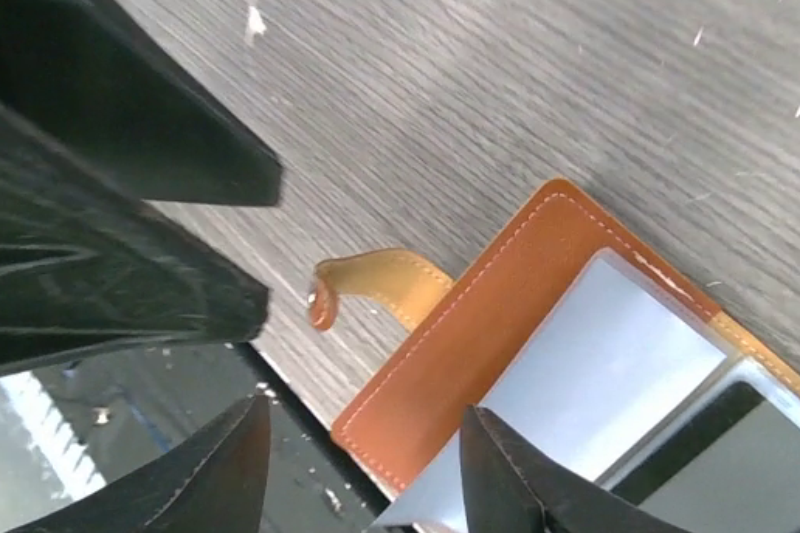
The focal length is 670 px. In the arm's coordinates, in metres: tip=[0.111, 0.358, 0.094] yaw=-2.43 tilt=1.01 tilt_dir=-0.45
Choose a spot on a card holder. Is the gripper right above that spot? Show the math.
Card holder: at (475, 318)
Where the gripper would land: (451, 404)
Offset right in the picture ~ 0.007 m
Offset up in the picture ~ 0.024 m
Picture right, in the arm's axes = (cos(yaw), sin(yaw)) = (cos(-2.43), sin(-2.43)) = (-0.757, -0.653)
Picture up, in the arm's axes = (-sin(yaw), cos(yaw)) = (0.653, -0.757)
Move = offset right * picture right + offset up * picture up = 0.007 * (-0.757, -0.653) + 0.024 * (0.653, -0.757) = (0.010, -0.023) m
Goal = tip + move = (0.111, 0.358) + (0.010, -0.023) = (0.121, 0.335) m
Length of the move = sqrt(0.010**2 + (-0.023)**2) = 0.025 m
Lined up (within 0.02 m)? 0.025 >= 0.02, so no
